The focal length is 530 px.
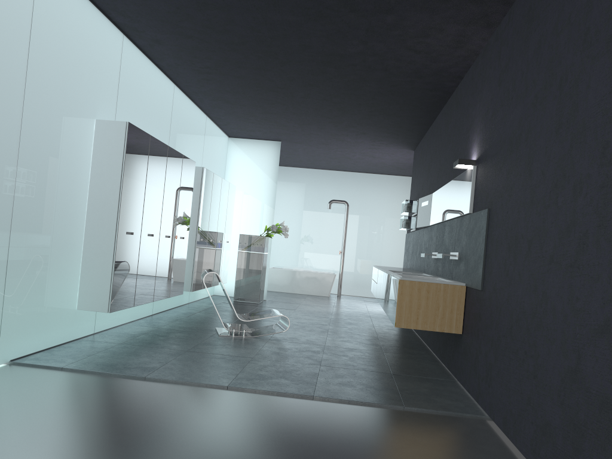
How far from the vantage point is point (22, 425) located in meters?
3.47

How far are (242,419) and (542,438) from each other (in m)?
2.08

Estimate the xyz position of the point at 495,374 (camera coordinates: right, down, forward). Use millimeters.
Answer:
(1610, 1135, 4510)

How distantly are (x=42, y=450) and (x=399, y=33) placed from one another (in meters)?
5.21

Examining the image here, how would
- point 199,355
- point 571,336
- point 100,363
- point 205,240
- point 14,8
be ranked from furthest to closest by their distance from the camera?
point 205,240 → point 199,355 → point 100,363 → point 14,8 → point 571,336

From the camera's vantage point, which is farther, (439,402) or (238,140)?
(238,140)

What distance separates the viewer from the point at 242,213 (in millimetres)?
12557

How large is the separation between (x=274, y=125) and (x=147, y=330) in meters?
5.44

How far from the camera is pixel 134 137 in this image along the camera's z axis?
632 cm

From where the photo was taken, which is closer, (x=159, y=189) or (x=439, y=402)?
(x=439, y=402)

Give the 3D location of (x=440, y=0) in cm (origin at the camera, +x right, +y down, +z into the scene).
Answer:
(129, -230, 508)

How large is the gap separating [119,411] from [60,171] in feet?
9.18

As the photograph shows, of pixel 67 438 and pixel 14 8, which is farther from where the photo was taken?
pixel 14 8

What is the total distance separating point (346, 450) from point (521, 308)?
1693 mm

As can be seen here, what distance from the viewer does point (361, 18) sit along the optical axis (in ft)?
18.4

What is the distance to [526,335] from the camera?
12.6ft

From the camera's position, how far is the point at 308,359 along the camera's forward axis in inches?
247

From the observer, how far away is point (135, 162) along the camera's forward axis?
642 cm

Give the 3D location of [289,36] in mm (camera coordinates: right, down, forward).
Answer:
(-194, -2422, 6264)

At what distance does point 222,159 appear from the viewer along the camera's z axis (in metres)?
12.2

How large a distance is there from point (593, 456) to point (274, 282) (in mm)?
12639

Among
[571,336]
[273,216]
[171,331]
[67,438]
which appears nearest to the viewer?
[571,336]

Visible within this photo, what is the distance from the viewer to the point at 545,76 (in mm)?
3950
